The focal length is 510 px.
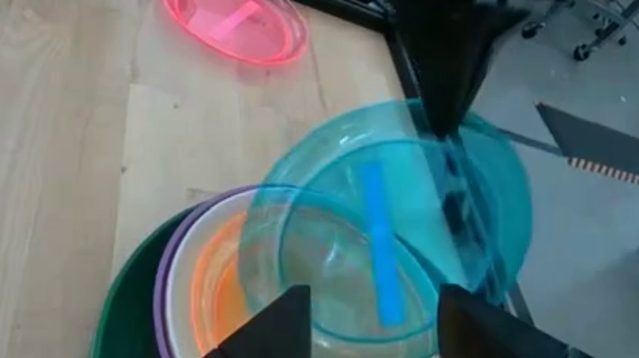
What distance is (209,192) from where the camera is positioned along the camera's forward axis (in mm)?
375

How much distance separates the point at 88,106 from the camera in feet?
1.226

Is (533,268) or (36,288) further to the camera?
(533,268)

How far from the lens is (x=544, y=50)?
3.598 m

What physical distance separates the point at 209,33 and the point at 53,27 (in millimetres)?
137

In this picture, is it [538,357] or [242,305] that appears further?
[242,305]

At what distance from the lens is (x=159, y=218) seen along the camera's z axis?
341 millimetres

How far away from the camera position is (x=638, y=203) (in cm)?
278.1

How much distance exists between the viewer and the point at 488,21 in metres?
0.249

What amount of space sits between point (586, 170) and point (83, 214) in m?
2.915

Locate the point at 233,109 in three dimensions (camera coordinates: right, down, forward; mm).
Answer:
(-75, -59, 443)

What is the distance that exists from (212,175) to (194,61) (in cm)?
12.9

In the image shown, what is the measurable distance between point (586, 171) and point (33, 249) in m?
2.934

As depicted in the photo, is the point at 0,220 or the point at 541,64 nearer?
the point at 0,220

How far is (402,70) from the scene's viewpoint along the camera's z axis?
61.2 centimetres

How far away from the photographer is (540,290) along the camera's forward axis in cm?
191.2

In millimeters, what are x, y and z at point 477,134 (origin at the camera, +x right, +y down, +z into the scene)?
(87, -24, 277)

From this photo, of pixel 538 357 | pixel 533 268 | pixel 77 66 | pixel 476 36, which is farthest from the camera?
pixel 533 268

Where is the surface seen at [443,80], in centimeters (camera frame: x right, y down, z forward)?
(6.5, -5.1, 26.6)

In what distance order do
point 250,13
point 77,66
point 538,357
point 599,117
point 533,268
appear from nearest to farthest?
point 538,357, point 77,66, point 250,13, point 533,268, point 599,117

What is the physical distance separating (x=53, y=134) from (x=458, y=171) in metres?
0.268

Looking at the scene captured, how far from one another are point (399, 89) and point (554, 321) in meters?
1.598

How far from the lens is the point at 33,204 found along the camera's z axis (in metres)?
0.307
